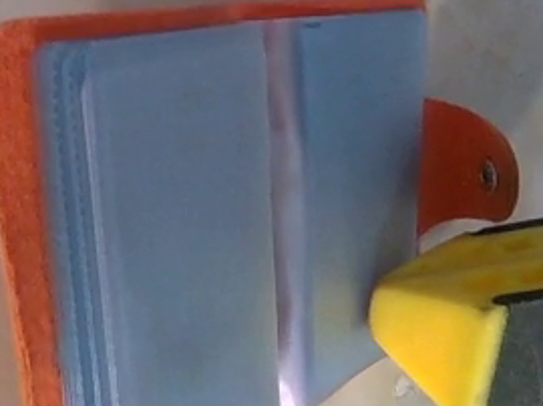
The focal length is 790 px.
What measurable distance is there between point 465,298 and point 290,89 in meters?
0.066

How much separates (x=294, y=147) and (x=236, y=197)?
2.5cm

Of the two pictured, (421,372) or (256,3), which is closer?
(256,3)

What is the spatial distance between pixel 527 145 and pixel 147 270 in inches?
7.65

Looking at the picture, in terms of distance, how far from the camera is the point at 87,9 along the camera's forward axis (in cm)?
14.6

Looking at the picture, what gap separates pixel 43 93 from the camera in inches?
4.53

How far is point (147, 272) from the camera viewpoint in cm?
13.4

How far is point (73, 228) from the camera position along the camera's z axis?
121mm

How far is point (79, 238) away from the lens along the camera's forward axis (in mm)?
122

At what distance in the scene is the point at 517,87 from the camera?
0.912 ft

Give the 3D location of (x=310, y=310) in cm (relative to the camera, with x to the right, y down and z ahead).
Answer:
(0.9, 2.5, 18.5)

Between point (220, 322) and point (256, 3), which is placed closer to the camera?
point (220, 322)

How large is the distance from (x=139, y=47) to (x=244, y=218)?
0.146ft

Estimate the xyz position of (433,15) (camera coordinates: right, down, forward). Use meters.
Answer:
(0.047, -0.055, 0.233)

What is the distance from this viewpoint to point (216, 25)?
0.148 m

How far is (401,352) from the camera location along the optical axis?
206 mm

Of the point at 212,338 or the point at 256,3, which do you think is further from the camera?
the point at 256,3
